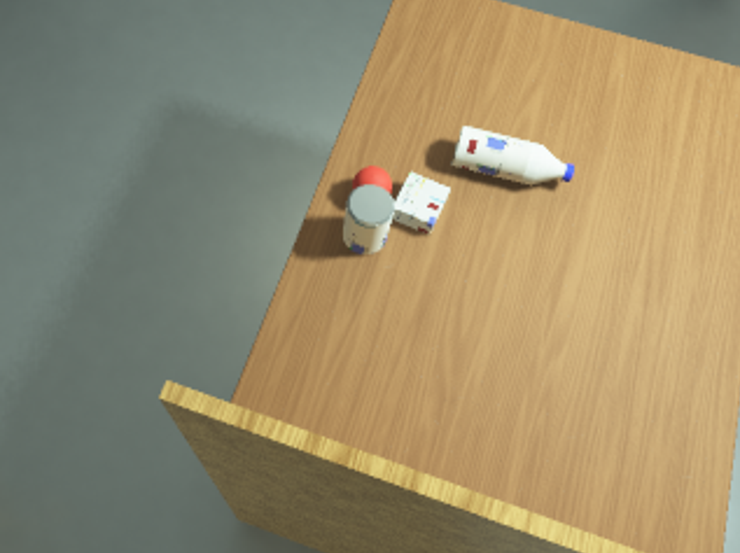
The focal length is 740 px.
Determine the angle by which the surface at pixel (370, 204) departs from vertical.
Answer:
90 degrees
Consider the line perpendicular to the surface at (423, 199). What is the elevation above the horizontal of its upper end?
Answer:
90 degrees
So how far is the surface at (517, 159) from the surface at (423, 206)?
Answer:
17.6 cm
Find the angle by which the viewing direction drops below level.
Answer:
66 degrees
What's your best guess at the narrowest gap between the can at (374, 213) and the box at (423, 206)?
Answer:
1.9 cm
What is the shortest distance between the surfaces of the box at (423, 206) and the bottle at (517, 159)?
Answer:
5.2 cm
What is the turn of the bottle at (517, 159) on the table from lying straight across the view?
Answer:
14 degrees
